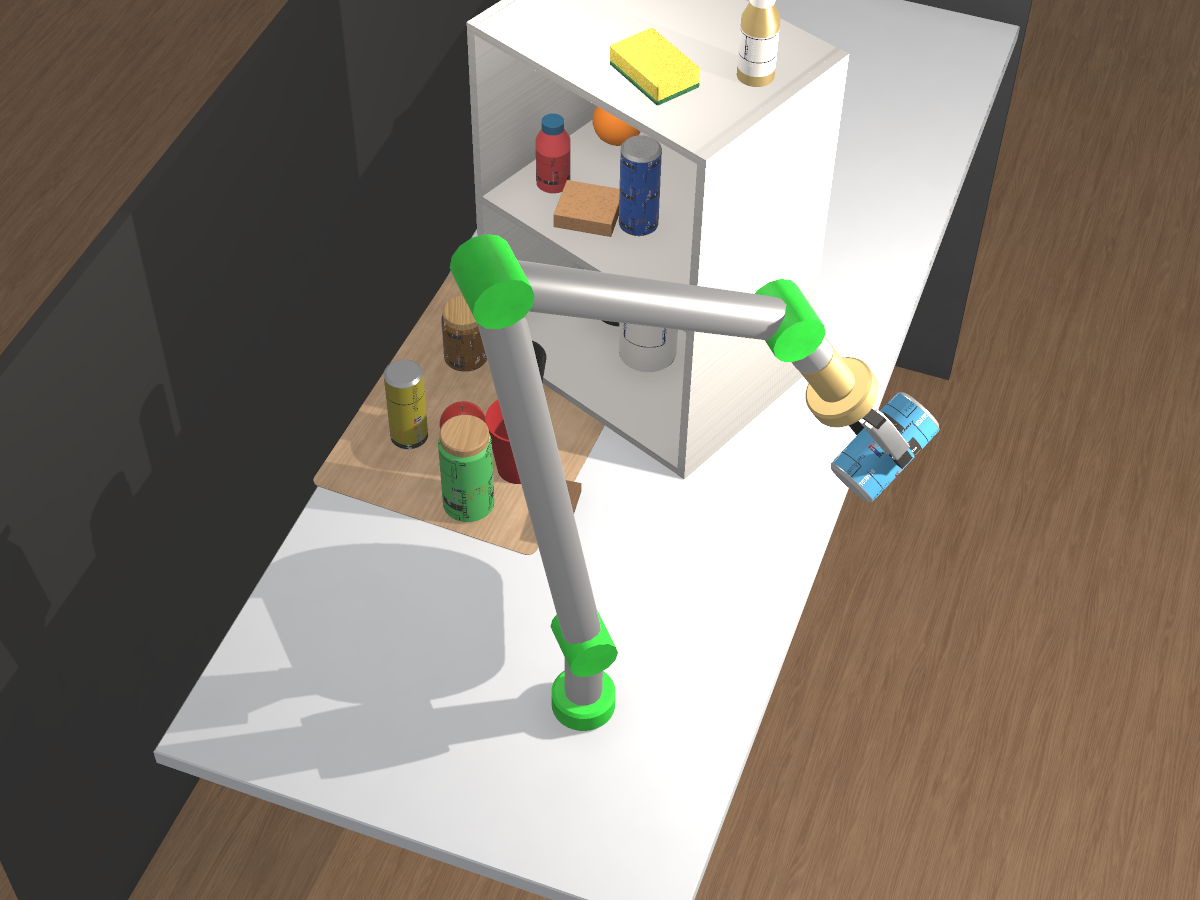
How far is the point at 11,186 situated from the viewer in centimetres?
435.3

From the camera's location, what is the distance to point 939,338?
3.91 meters

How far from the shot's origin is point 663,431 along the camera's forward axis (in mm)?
2656

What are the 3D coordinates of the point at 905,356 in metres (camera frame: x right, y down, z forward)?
(0.642, -0.196, 3.978)

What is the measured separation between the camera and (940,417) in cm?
391.3

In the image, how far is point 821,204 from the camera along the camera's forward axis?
2.49 m

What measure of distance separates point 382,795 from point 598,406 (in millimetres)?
677

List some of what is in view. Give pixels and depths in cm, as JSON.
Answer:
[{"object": "sponge", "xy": [654, 66], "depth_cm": 225.4}, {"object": "box", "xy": [587, 208], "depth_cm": 251.1}]

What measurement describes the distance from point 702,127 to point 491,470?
56.3 cm

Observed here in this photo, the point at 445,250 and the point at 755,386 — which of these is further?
the point at 445,250

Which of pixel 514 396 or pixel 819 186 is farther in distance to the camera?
pixel 819 186

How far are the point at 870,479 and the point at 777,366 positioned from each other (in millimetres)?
503

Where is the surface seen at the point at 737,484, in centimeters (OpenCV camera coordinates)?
(19.0, 4.8, 261.3)

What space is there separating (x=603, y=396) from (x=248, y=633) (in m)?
0.61

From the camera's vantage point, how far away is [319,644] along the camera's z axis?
2428 mm

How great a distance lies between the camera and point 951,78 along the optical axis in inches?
126.38

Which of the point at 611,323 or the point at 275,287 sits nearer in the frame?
the point at 611,323

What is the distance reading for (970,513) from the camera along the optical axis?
3745 millimetres
